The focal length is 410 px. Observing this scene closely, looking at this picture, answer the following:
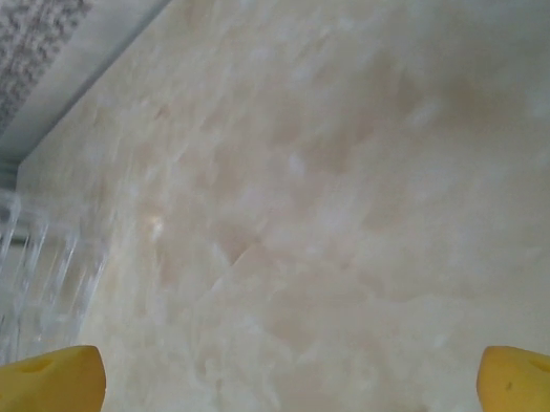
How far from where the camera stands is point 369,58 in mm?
213

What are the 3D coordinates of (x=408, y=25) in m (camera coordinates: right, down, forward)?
(0.065, -0.088, 0.199)

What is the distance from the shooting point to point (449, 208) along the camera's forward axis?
170 millimetres

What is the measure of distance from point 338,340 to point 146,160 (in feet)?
0.84

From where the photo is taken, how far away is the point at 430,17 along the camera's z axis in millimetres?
190

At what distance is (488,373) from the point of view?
0.288ft

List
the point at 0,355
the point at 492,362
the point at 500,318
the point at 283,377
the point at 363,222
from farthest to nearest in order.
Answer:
the point at 0,355 > the point at 283,377 > the point at 363,222 > the point at 500,318 > the point at 492,362

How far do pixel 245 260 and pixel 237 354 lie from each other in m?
0.06

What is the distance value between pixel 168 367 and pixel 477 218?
242 mm

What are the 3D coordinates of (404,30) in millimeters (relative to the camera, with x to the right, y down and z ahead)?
(63, -86, 200)

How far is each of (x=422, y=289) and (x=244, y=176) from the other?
141 mm

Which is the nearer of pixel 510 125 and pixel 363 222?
pixel 510 125

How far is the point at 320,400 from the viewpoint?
20.2 cm

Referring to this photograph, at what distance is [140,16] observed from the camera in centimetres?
46.3

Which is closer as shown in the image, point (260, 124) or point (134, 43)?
point (260, 124)

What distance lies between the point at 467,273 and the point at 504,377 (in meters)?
0.08

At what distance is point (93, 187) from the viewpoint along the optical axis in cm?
46.6

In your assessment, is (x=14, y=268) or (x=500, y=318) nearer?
(x=500, y=318)

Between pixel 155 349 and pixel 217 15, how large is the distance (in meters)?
0.27

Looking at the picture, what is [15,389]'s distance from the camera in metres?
0.07

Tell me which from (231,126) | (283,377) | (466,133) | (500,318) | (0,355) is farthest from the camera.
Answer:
(0,355)

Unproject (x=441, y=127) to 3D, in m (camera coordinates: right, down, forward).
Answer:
(0.073, -0.034, 0.178)

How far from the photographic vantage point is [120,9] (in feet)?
1.50
